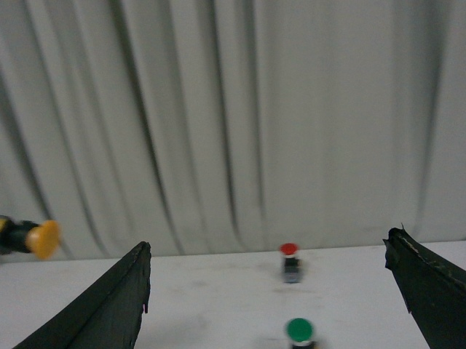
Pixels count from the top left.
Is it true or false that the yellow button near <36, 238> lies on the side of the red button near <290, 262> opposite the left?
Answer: false
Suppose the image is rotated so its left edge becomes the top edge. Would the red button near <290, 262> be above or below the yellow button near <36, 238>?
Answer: below
